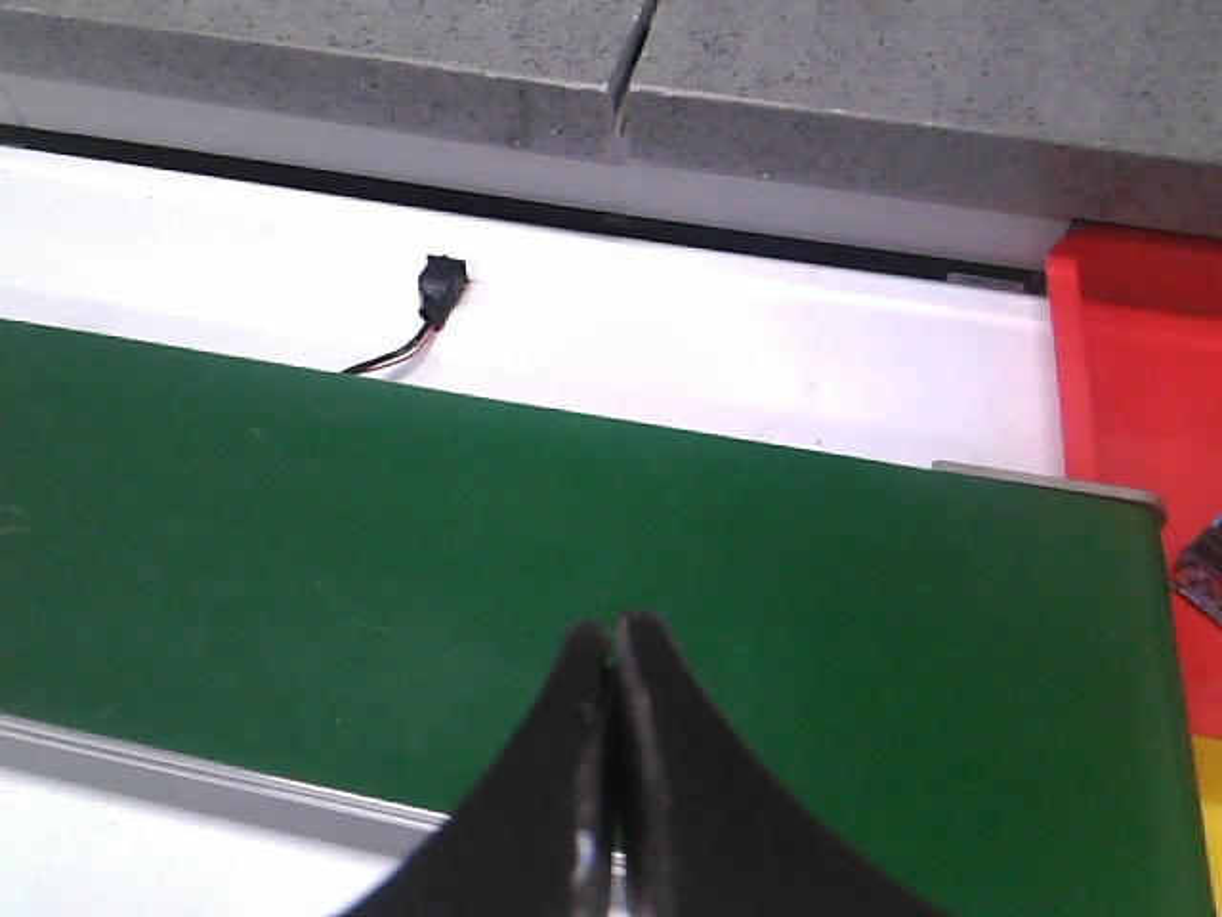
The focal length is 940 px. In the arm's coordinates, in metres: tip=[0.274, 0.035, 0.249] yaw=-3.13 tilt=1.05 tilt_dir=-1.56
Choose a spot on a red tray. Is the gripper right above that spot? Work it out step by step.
Red tray: at (1135, 295)
Where the gripper would land: below the picture
Offset right in the picture ≈ 0.256 m
Offset up in the picture ≈ 0.299 m
Picture right, in the arm's axes = (cos(yaw), sin(yaw)) = (cos(-3.13), sin(-3.13)) = (-1.000, -0.012)
Picture up, in the arm's axes = (-sin(yaw), cos(yaw)) = (0.012, -1.000)
Move = offset right × picture right + offset up × picture up = 0.256 × (-1.000, -0.012) + 0.299 × (0.012, -1.000) = (-0.252, -0.302) m
Target = tip + move = (0.274, 0.035) + (-0.252, -0.302) = (0.022, -0.267) m
Distance to move = √((-0.252)² + (-0.302)²) = 0.393 m
Lined up (within 0.02 m)? 0.393 ≥ 0.02, so no
